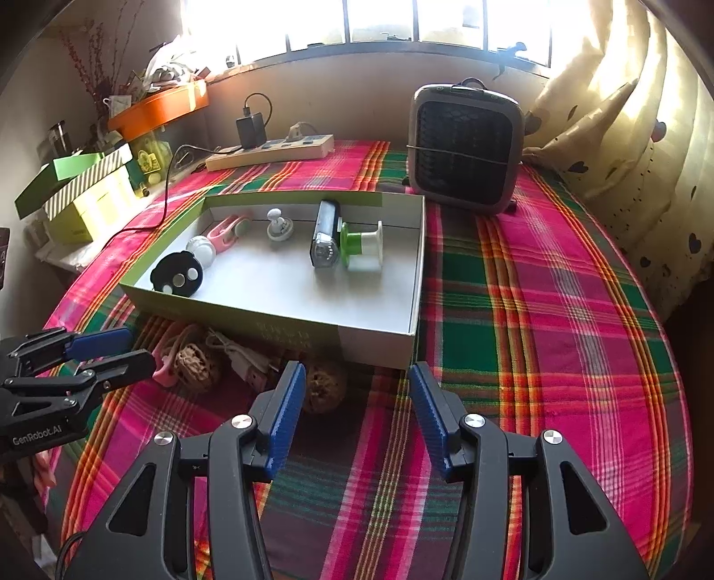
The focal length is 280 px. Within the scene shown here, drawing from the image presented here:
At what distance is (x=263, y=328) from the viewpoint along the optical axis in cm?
14.9

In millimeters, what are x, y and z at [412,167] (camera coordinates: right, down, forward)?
(60, -138, 261)

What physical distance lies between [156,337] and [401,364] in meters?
0.188

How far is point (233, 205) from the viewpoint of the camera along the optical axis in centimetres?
26.6

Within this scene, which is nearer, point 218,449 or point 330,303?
point 218,449

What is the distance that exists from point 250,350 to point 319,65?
58.1 centimetres

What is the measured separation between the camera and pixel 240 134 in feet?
1.353

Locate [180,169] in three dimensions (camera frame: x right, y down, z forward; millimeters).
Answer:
(-417, -310, 508)

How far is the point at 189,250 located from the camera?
0.209 meters

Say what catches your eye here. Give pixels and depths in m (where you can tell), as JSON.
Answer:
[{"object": "beige power strip", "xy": [272, 154], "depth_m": 0.414}, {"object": "small grey fan heater", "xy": [467, 147], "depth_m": 0.216}, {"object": "cream curtain", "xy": [625, 125]}, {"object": "black charger", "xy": [250, 127], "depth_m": 0.401}]

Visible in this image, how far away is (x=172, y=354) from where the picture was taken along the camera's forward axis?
14.7 cm

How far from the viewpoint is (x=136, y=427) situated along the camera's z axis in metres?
0.126

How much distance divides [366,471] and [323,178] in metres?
0.336

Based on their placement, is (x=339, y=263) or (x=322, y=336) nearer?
(x=322, y=336)

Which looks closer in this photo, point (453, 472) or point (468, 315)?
point (453, 472)

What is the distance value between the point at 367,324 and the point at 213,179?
421mm

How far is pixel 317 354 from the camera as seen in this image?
0.155 m

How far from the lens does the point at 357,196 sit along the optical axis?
231 mm
